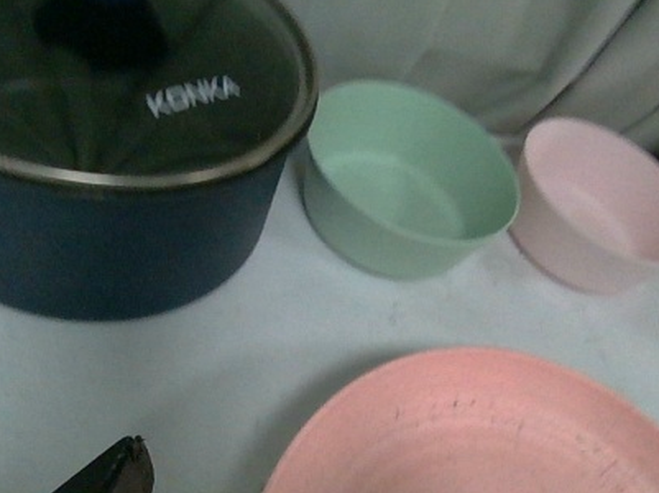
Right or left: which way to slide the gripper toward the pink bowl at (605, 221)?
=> From what I can see, right.
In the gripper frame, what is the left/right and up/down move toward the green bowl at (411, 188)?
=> The gripper should go 2.8cm right and 6.8cm down.
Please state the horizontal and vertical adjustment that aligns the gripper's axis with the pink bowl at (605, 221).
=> The gripper should go 16.5cm right and 10.4cm down.
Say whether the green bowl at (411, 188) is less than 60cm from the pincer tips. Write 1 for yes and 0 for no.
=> 1
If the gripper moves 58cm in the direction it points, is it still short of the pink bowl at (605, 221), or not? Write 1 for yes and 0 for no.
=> 0
